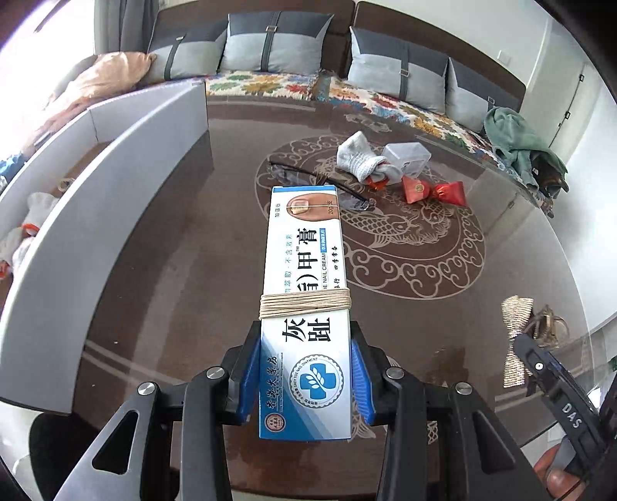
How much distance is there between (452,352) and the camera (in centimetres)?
19.5

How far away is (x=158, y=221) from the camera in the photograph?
239 mm

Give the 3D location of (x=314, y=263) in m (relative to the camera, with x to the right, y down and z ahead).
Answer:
(0.007, -0.002, 0.121)

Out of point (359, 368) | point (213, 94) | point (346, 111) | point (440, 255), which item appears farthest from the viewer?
point (213, 94)

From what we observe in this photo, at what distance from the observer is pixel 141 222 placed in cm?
23.5

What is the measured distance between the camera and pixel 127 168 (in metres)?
0.19

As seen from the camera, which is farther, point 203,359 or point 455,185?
point 455,185

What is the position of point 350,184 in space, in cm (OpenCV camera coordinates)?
(6.7, -11.5, 31.0)

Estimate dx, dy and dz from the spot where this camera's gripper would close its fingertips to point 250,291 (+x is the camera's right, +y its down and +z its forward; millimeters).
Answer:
(-46, -13, 78)

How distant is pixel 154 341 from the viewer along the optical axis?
0.17 m

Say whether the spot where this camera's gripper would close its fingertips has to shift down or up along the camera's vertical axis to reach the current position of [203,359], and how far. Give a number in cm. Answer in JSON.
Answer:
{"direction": "down", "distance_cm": 3.9}

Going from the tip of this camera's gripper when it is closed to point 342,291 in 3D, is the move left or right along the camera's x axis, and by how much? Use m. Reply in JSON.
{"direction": "right", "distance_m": 0.020}

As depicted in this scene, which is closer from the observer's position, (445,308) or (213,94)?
(445,308)

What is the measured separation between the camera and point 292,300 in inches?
4.40

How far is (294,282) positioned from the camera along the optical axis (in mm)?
117

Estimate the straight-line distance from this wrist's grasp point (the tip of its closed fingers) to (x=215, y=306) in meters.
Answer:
0.10

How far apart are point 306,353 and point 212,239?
0.18 m

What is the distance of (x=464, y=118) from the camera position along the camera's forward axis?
90.8 centimetres

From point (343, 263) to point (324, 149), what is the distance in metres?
0.30

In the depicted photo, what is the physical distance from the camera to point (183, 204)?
256 mm

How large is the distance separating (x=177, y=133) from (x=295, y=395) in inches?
14.00

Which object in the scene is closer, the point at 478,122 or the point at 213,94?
the point at 213,94

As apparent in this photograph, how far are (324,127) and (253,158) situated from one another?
186 millimetres

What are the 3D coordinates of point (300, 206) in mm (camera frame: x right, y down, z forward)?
(-1, -36, 138)

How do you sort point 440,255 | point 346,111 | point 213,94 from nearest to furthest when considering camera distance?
point 440,255 < point 346,111 < point 213,94

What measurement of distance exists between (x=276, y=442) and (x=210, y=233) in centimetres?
20.9

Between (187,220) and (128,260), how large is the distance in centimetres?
8.2
